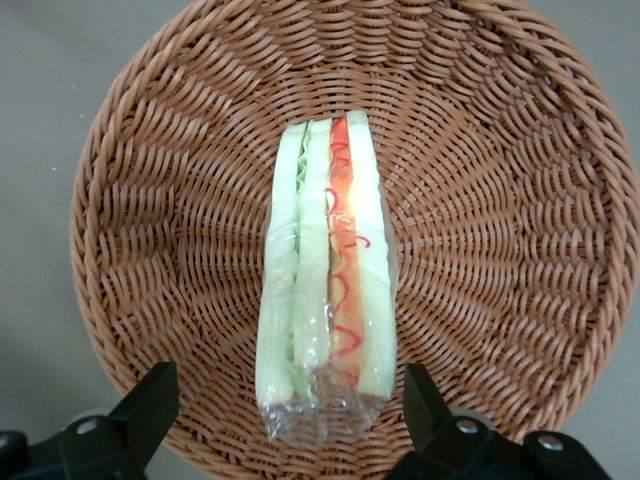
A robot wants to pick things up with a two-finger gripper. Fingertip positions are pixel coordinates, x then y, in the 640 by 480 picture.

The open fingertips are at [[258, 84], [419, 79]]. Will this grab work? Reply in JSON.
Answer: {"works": false, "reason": "misses"}

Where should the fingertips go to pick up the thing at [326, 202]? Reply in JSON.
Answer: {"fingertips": [[246, 265], [415, 249]]}

